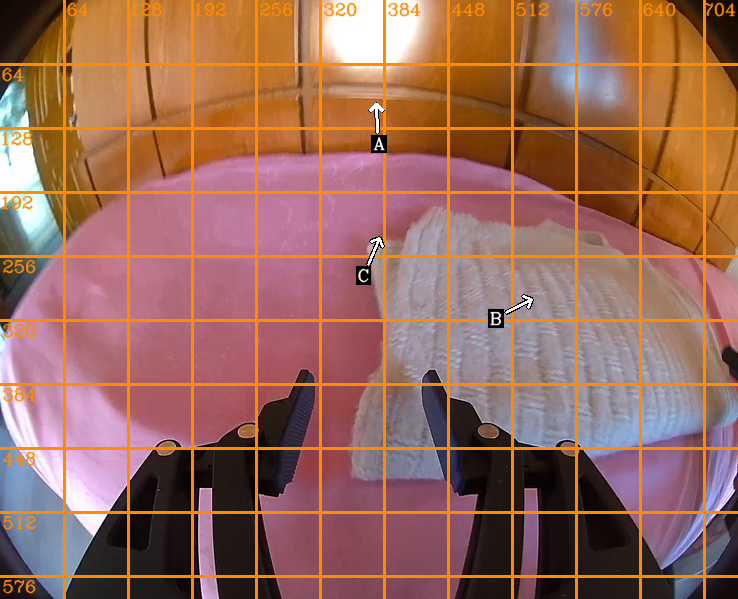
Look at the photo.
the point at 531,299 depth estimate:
7 inches.
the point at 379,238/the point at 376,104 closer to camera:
The point at 379,238.
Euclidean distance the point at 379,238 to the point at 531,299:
6 inches.
